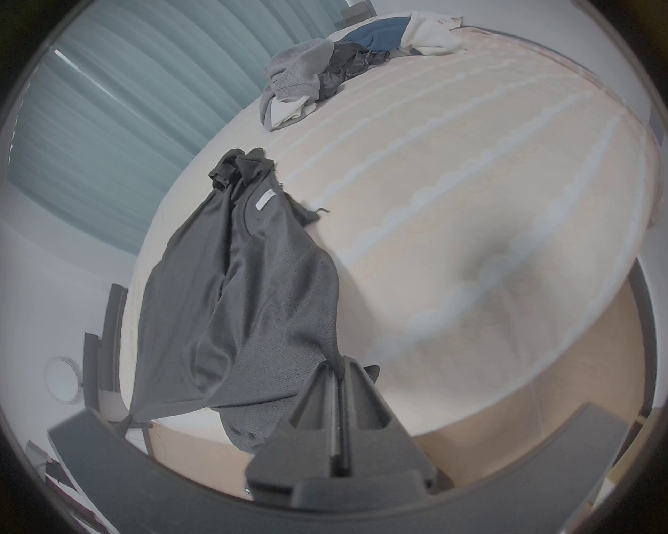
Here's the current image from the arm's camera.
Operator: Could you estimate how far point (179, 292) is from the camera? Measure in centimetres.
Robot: 25.5
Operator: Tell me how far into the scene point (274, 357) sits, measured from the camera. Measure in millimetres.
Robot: 123
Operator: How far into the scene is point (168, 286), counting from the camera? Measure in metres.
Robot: 0.288
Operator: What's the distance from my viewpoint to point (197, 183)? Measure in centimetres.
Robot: 48.3
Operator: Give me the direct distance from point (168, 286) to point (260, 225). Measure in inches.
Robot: 10.9
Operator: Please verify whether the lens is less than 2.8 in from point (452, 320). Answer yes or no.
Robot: no
